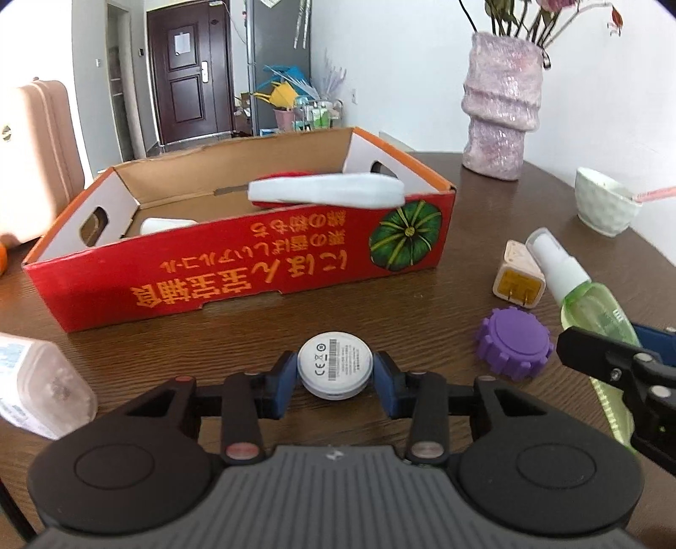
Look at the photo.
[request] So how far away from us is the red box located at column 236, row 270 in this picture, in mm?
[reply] 201 mm
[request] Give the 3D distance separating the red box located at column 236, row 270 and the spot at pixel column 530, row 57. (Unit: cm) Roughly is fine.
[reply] 49 cm
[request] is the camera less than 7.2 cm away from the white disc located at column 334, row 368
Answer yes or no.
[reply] no
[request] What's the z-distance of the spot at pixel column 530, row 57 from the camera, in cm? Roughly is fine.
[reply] 31 cm
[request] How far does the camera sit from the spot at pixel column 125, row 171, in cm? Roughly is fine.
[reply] 32 cm
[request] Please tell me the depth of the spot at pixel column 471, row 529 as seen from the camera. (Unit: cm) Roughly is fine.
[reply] 4 cm
